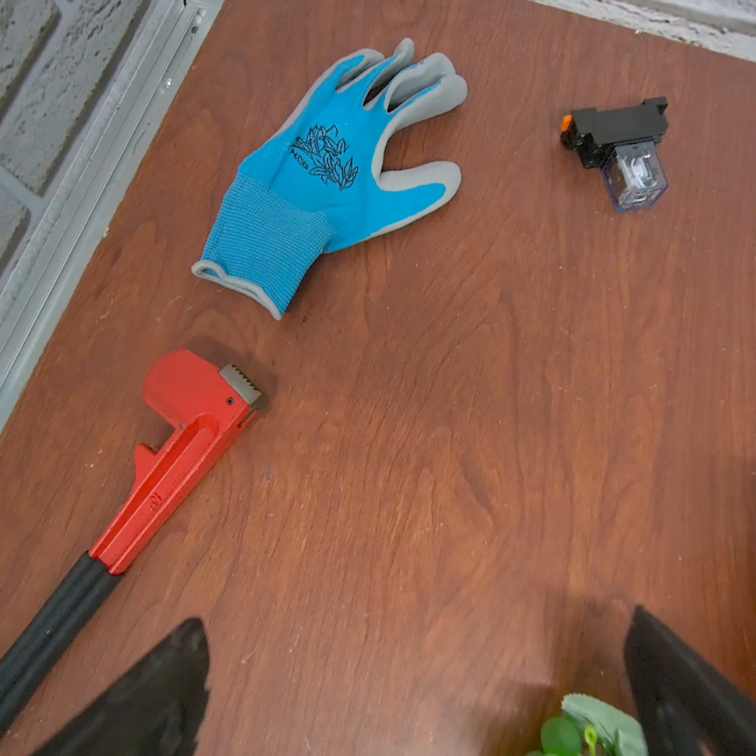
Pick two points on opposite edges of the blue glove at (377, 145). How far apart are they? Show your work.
Physical size ≈ 21.5 cm
Edges: (244, 293), (451, 65)
Size in the image = √((451 - 244)² + (293 - 65)²) = 308 px
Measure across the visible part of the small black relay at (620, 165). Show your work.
Physical size ≈ 6.8 cm
Edges: (612, 110), (627, 210)
Size in the image = √((627 - 612)² + (210 - 110)²) = 101 px
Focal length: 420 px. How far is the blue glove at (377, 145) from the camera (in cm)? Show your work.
Distance = focal length · physical size / size in the image = 420 · 21.5 / 308 = 29.3 cm
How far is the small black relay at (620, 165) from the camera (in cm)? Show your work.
Distance = focal length · physical size / size in the image = 420 · 6.8 / 101 = 28.3 cm
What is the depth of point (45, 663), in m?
0.213
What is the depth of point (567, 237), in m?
0.299
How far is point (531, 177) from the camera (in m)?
0.311
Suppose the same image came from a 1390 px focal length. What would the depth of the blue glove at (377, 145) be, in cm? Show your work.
Distance = focal length · physical size / size in the image = 1390 · 21.5 / 308 = 97.0 cm
